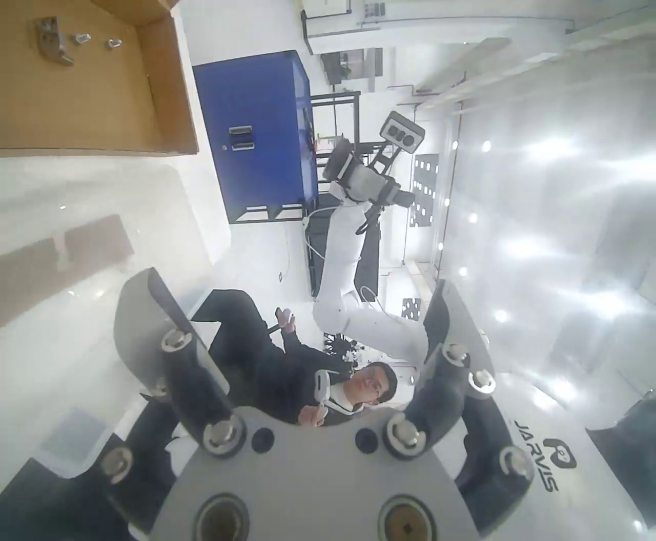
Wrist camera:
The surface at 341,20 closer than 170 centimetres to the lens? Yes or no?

no

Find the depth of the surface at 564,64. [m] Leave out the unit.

3.549

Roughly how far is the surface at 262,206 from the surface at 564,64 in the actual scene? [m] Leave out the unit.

5.872

